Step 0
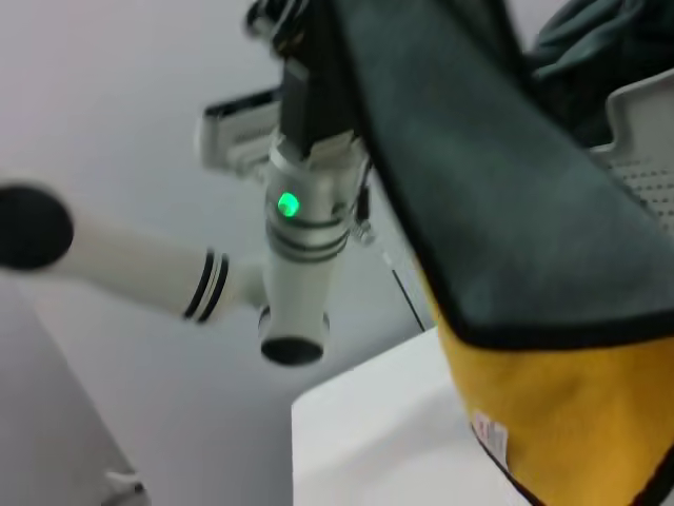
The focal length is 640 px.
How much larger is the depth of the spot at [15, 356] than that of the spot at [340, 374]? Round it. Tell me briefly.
by 72 cm
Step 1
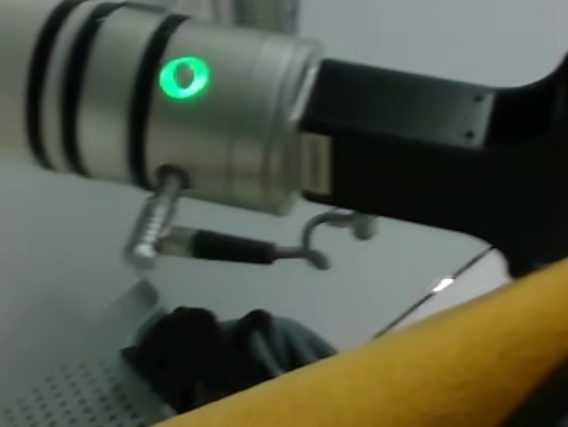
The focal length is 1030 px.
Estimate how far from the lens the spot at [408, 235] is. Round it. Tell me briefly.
Maybe 85 cm.
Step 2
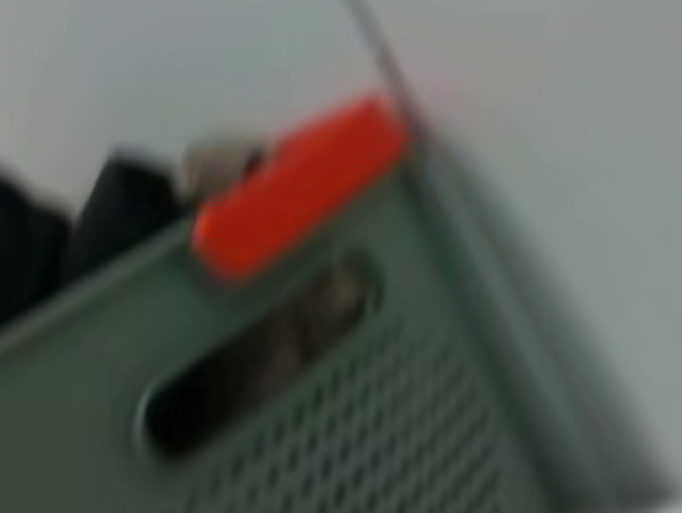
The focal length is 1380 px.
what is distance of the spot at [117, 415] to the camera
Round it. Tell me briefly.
About 44 cm from the camera.
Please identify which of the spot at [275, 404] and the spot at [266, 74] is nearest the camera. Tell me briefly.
Should be the spot at [275, 404].
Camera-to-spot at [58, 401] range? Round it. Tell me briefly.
Close to 43 cm.
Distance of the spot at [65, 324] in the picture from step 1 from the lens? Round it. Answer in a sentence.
I'd estimate 75 cm.
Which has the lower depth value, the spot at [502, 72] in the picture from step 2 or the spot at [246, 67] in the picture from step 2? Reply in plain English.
Should be the spot at [502, 72] in the picture from step 2.
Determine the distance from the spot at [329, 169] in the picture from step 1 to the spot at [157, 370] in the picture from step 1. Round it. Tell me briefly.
Approximately 31 cm.
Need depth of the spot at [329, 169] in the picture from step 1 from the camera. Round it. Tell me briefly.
28 cm.
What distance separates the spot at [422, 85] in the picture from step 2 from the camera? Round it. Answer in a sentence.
It's 53 cm away.
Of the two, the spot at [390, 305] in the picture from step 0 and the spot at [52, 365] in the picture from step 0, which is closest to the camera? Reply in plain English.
Should be the spot at [390, 305] in the picture from step 0.
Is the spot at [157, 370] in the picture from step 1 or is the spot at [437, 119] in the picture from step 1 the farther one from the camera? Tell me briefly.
the spot at [157, 370] in the picture from step 1
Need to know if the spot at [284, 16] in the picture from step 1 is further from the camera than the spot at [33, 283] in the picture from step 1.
Nope
